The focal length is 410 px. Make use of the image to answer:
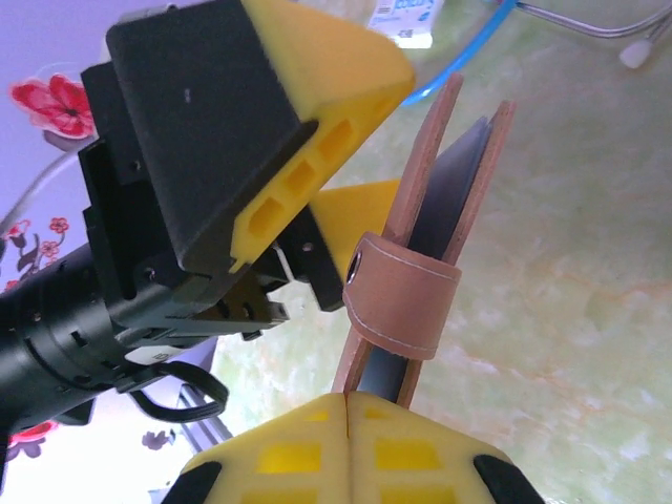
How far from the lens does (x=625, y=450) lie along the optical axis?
0.191 m

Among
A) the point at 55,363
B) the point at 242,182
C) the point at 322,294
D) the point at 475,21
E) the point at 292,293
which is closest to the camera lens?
the point at 242,182

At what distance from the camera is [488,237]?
0.269m

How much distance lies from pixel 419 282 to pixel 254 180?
40 mm

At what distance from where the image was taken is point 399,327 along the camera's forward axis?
8.6cm

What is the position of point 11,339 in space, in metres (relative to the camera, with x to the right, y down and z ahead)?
(-0.117, 0.031, 0.144)

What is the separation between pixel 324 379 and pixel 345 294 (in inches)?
11.79

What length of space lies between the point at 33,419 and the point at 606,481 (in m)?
0.255

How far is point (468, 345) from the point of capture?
0.265 meters

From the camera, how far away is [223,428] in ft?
1.672

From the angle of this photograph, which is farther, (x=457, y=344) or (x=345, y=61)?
(x=457, y=344)

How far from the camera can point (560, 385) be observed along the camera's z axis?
218 millimetres

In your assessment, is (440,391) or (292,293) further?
(292,293)

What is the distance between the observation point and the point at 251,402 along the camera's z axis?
466mm

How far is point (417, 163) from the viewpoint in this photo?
0.095 meters

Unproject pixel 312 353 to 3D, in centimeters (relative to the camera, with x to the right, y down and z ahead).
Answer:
(-2.6, 9.7, 39.4)

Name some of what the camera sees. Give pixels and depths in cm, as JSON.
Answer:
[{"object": "card holder", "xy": [404, 305], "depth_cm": 8.6}]

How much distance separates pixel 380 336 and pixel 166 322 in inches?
2.33
